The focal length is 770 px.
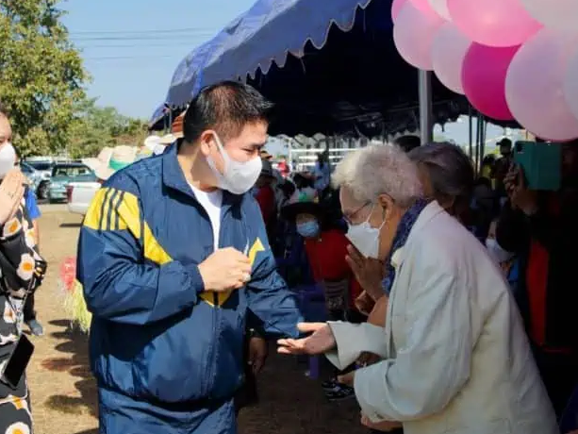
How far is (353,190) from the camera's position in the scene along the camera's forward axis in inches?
100

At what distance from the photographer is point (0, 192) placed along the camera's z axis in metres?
2.71

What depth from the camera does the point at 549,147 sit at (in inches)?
131

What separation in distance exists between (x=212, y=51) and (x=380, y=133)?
7.92 metres

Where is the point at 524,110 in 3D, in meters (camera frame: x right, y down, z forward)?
(0.74, -0.33, 2.41)

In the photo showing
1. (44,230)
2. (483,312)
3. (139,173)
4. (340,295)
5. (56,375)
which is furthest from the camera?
(44,230)

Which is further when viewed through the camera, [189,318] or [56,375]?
[56,375]

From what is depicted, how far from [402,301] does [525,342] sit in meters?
0.36

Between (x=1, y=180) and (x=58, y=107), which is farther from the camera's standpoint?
(x=58, y=107)

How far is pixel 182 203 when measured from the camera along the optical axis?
2511 millimetres

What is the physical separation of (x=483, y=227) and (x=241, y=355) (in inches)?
138

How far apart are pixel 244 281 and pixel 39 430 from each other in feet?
12.3

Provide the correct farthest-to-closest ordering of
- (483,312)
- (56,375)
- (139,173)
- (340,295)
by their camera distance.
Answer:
(56,375), (340,295), (139,173), (483,312)

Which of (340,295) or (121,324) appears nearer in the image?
(121,324)

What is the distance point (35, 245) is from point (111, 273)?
2.76 feet

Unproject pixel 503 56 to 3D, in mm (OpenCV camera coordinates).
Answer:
(767, -574, 2746)

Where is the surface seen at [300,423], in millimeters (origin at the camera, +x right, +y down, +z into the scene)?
(79, 1449, 5502)

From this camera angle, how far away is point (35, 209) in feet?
19.3

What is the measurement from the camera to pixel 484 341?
212 centimetres

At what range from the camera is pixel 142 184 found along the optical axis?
97.4 inches

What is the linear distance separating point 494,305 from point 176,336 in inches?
38.1

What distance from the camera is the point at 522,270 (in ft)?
11.6

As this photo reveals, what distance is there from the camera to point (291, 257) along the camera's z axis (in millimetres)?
7112
